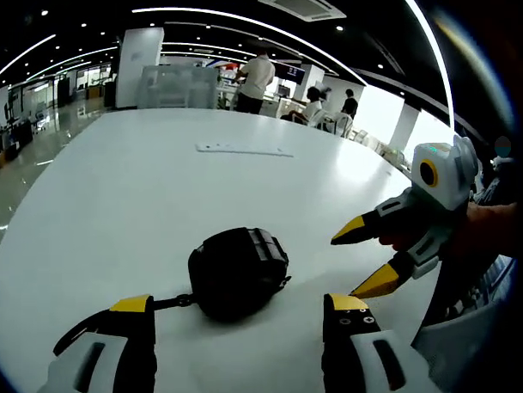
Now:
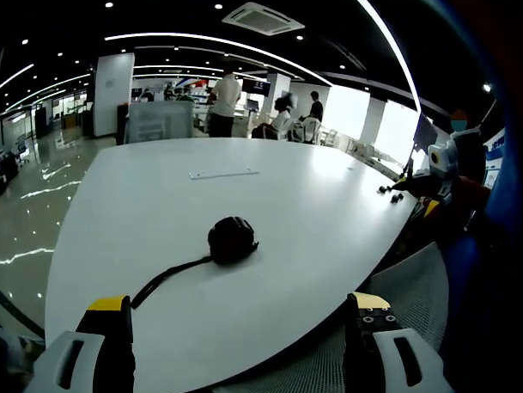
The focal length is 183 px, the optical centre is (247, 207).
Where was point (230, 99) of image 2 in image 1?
[261, 80]
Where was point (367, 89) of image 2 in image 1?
[402, 94]
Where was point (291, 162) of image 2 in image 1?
[328, 152]
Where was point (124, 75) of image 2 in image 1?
[151, 49]
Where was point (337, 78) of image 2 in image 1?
[372, 78]
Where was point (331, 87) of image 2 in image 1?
[365, 86]
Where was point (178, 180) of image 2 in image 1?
[174, 151]
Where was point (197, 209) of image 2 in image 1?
[188, 197]
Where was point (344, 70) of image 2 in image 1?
[382, 71]
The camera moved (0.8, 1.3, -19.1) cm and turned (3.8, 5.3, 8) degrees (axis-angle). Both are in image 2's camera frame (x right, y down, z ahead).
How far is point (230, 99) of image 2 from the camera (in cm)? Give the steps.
In image 1: (261, 80)
Lens distortion: too large to triangulate
Depth by eye ≈ 247.8 cm
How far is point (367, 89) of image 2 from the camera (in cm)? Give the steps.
In image 1: (402, 94)
Lens distortion: too large to triangulate
Depth by eye ≈ 368.0 cm
